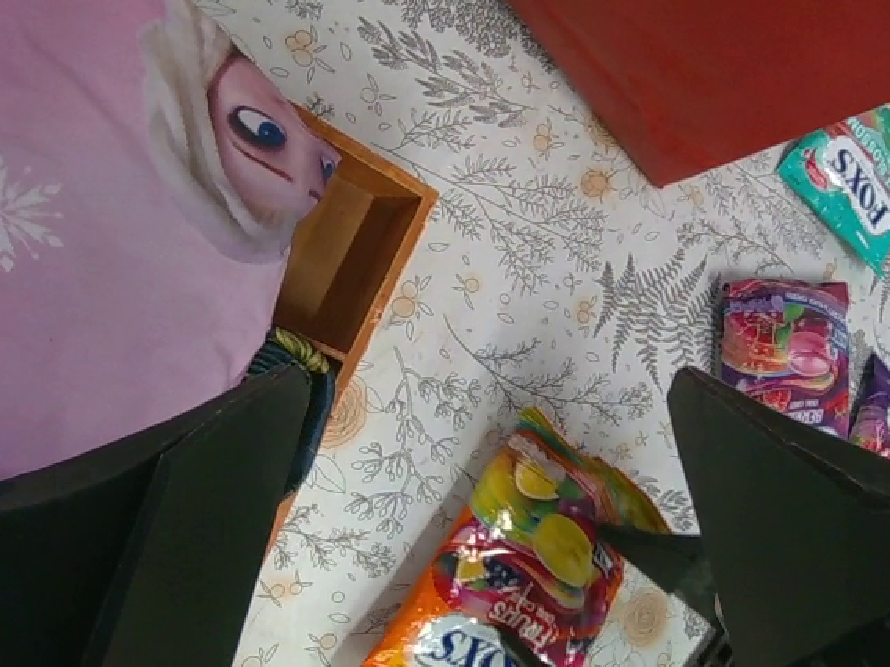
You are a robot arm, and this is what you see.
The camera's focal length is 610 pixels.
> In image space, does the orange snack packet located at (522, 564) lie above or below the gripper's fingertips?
Below
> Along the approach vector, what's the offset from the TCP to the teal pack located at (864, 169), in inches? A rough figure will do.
Roughly 12 inches
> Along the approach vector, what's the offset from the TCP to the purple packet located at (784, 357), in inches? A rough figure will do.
Roughly 6 inches
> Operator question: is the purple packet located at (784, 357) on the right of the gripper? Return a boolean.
True
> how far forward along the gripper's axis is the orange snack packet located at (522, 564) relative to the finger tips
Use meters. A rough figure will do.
Roughly 0.02 meters
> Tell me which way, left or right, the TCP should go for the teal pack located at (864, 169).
Right
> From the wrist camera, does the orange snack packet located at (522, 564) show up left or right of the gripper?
Right
